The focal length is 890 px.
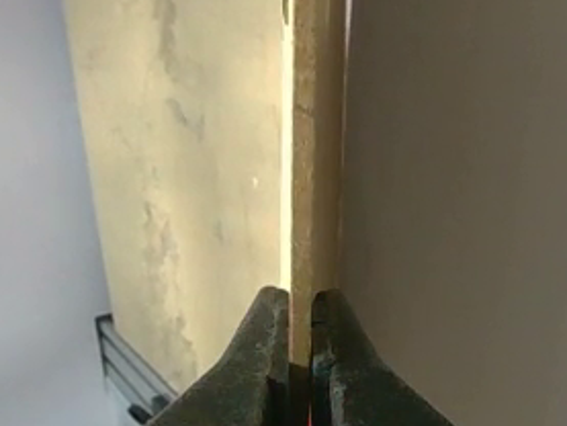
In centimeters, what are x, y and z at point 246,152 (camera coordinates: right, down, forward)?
(-2.2, -3.6, 54.0)

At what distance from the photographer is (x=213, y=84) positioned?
0.564m

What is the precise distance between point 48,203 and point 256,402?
876 mm

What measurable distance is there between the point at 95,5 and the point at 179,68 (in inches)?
7.49

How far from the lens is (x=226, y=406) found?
92mm

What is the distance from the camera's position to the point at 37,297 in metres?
0.950

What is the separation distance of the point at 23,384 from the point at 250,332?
902 millimetres

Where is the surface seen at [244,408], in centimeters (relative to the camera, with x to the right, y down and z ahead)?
(-0.4, 2.0, 9.1)

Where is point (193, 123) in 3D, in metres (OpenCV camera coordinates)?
(-0.061, -0.061, 0.609)

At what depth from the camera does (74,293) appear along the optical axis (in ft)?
3.170

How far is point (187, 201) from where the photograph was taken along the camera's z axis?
654mm

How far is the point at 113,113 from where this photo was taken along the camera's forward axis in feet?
2.559

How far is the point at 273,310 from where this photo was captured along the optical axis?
0.127 meters

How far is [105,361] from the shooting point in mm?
996

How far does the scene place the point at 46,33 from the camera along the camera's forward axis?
2.954 feet
